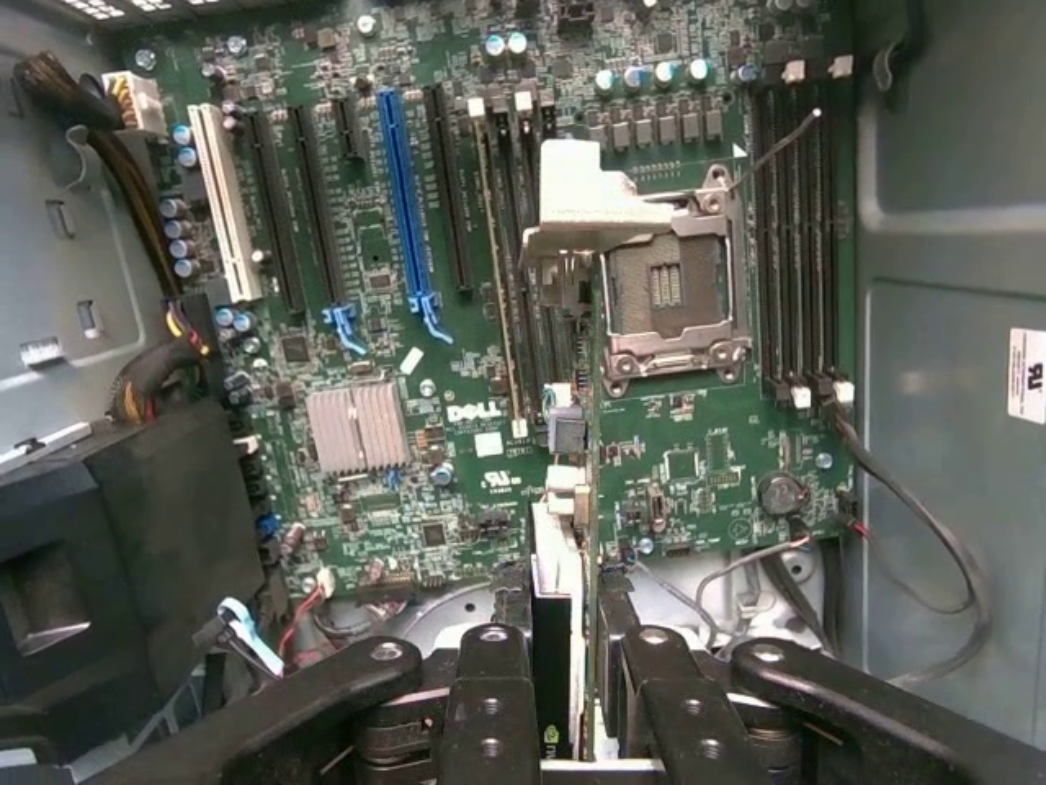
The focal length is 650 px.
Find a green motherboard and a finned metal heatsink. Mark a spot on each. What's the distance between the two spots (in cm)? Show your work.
Green motherboard: pixel (409, 322), depth ~ 31.2 cm
Finned metal heatsink: pixel (357, 421), depth ~ 31.5 cm
Gap across the image ~ 5.4 cm
Depth gap = 31.5 - 31.2 = 0.3 cm
Distance = sqrt(gap across the image**2 + depth gap**2) = sqrt(5.4**2 + 0.3**2) = 5.4 cm
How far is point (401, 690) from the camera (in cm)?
9.6
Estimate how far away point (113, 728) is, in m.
0.218
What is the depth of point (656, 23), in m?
0.280
